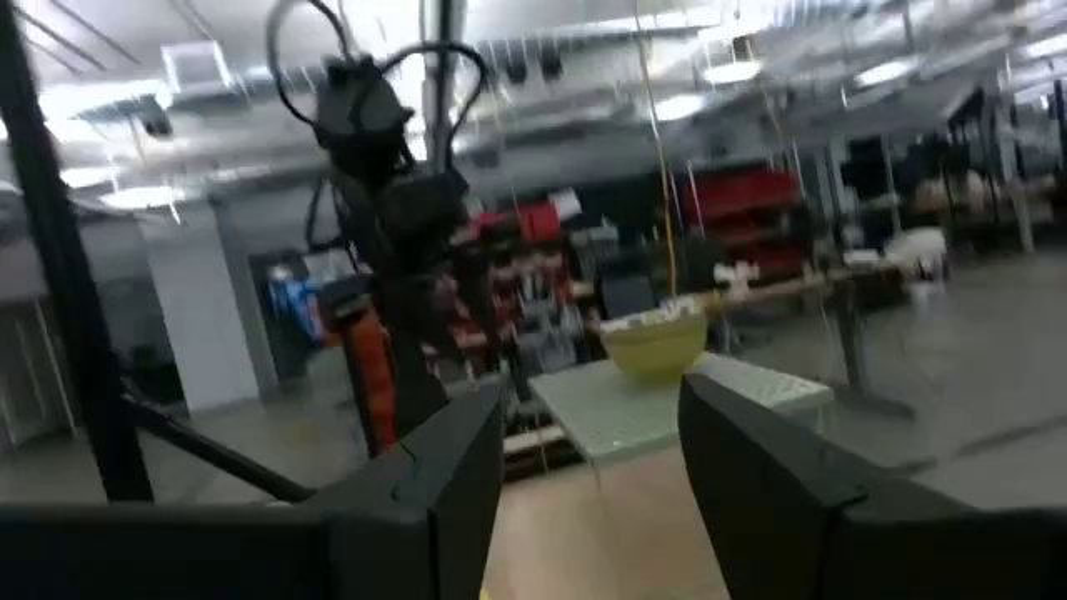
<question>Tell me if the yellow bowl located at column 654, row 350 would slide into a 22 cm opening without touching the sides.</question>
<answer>Yes.</answer>
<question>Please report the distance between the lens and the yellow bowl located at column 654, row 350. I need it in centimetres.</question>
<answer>54.9 cm.</answer>
